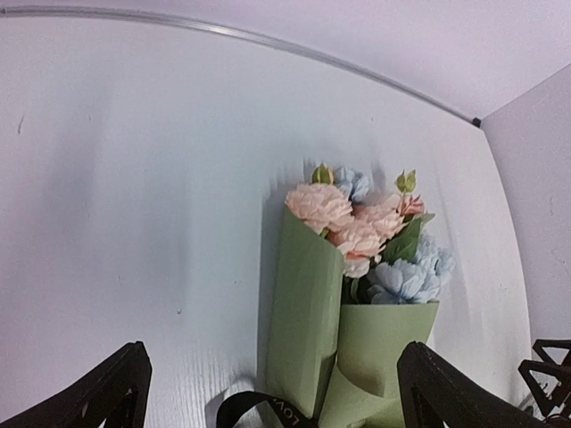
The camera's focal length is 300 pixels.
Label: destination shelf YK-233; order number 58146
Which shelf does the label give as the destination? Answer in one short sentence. The destination shelf is YK-233.
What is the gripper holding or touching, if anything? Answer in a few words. Nothing, its jaws look empty
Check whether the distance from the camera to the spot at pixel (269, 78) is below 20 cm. no
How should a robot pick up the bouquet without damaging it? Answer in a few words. Gently, by the wrapping, avoiding the petals
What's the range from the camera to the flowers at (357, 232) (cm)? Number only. 29.3
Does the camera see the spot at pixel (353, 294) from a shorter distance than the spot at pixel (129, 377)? no
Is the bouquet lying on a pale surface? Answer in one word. Yes
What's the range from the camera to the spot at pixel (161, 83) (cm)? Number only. 32.2
